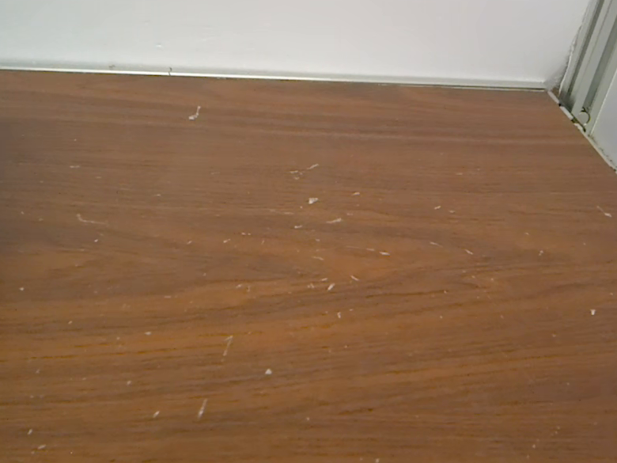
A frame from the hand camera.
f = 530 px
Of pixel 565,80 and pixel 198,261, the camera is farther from pixel 565,80.
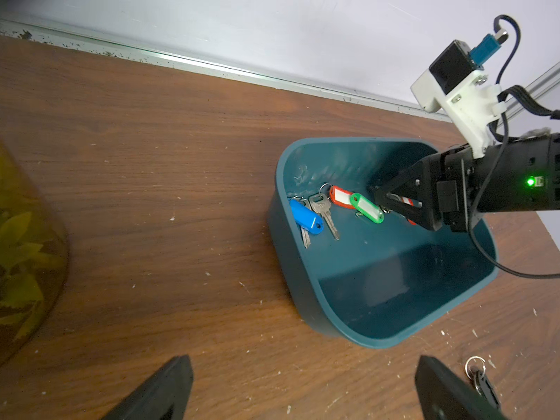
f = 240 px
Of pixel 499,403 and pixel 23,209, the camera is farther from pixel 499,403.
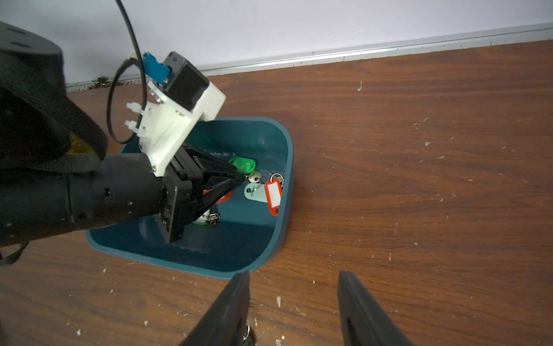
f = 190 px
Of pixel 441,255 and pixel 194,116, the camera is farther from pixel 441,255.
